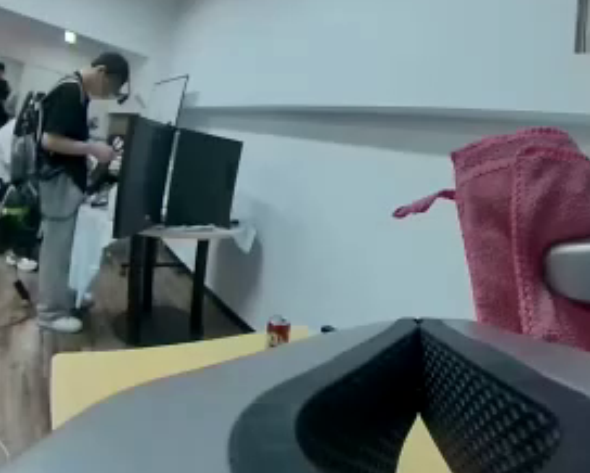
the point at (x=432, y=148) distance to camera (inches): 49.3
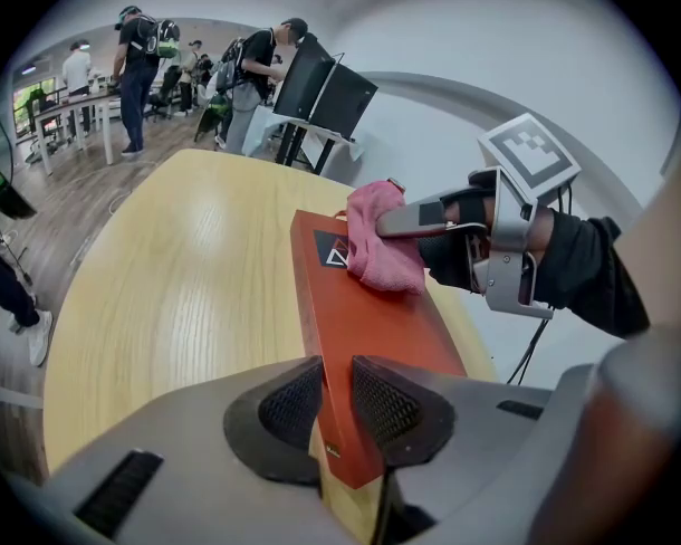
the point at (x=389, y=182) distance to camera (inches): 7.5
